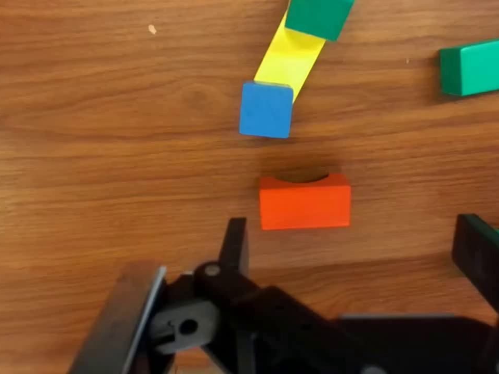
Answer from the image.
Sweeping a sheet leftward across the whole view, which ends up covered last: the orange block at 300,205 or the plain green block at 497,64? the orange block
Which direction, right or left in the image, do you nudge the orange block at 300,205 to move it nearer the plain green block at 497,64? right
